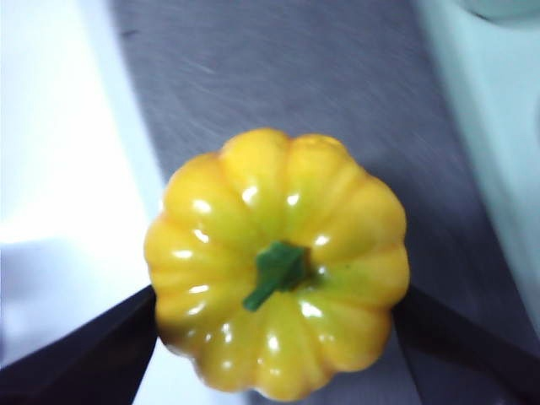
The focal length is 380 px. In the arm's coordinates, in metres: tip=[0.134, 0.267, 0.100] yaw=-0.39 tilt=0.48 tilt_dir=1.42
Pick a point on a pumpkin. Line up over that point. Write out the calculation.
Pumpkin: pixel (279, 261)
Going straight down, the gripper lands at: (279, 292)
Error right in the picture ≈ 0.003 m
Error up in the picture ≈ 0.012 m
Picture right, in the arm's axes = (cos(yaw), sin(yaw)) = (cos(-0.39), sin(-0.39)) = (0.925, -0.380)
Picture up, in the arm's axes = (-sin(yaw), cos(yaw)) = (0.380, 0.925)
Move = error right × picture right + error up × picture up = 0.003 × (0.925, -0.380) + 0.012 × (0.380, 0.925) = (0.007, 0.010) m
New position = tip + move = (0.134, 0.267) + (0.007, 0.010) = (0.141, 0.277) m
Length of the move = √(0.007² + 0.010²) = 0.012 m
Lined up before the move (within 0.02 m)? 0.012 < 0.02, so yes
